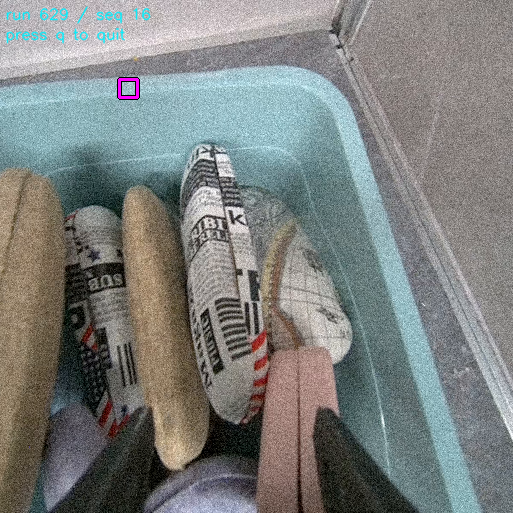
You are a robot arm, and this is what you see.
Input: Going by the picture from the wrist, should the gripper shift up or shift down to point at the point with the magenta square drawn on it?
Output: Up.
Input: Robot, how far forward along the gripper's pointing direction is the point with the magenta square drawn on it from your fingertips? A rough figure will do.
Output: 5in.
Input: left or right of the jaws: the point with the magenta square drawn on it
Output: Left.
